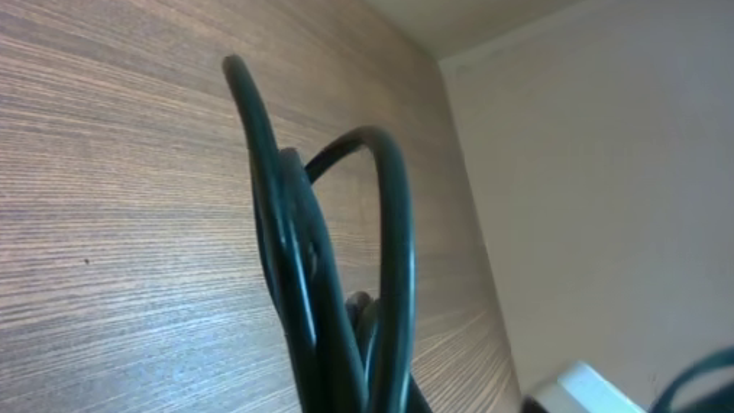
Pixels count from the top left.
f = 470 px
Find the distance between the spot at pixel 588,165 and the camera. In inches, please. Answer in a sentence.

The spot at pixel 588,165 lies at roughly 33.2 in from the camera.

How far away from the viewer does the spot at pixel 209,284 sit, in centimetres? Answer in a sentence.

Seen from the camera, the spot at pixel 209,284 lies at a depth of 32.2 cm.

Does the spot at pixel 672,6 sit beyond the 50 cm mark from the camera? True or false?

true

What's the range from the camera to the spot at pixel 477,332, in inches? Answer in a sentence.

In this image, the depth of the spot at pixel 477,332 is roughly 29.9 in.

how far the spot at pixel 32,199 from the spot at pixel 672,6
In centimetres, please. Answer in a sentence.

The actual distance between the spot at pixel 32,199 and the spot at pixel 672,6 is close to 93.3 cm.

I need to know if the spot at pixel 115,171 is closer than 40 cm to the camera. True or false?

true

